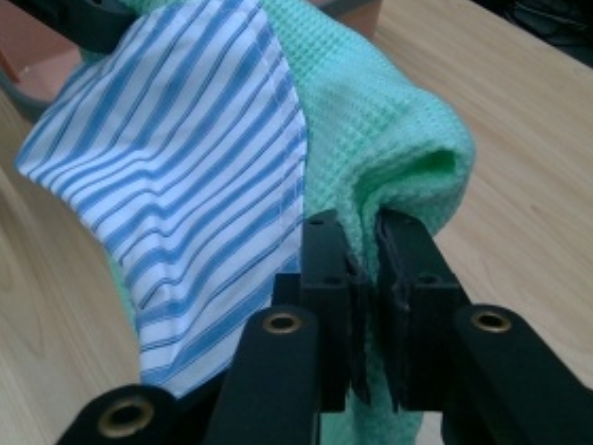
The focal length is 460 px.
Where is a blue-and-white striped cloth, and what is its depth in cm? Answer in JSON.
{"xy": [164, 147], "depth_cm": 15.4}
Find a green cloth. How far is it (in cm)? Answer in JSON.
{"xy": [392, 147], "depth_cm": 9.4}
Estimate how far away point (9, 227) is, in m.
0.282
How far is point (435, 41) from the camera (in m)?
0.429
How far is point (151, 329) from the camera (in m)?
0.128
